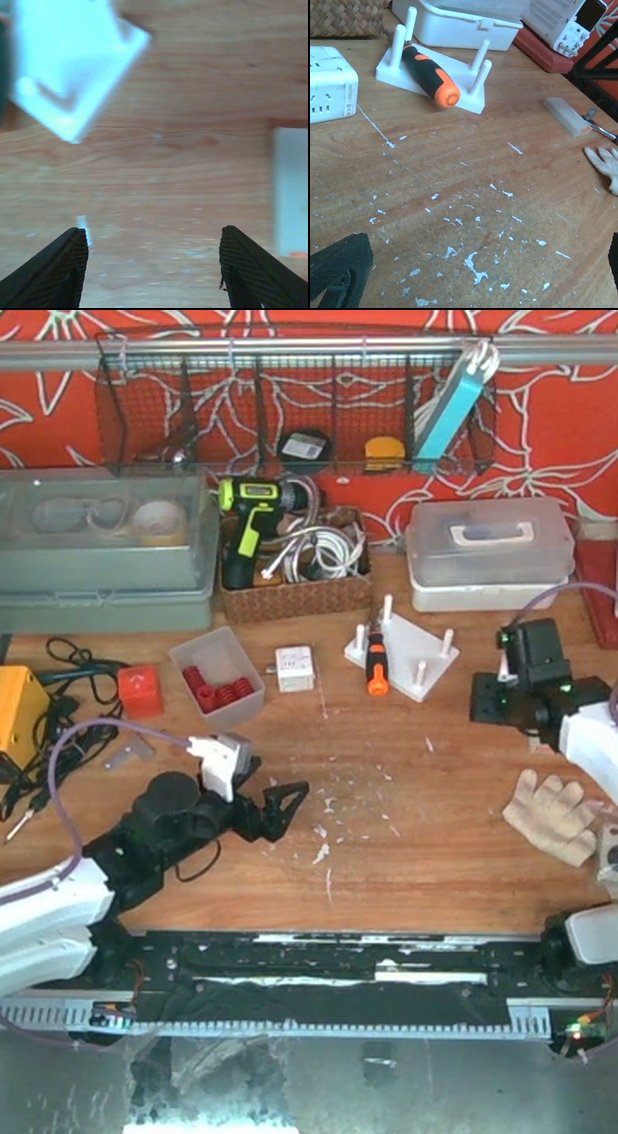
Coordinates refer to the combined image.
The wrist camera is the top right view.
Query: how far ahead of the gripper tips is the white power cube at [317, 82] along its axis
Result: About 6 inches.
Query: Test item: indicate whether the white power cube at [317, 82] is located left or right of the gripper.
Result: Left, no doubt.
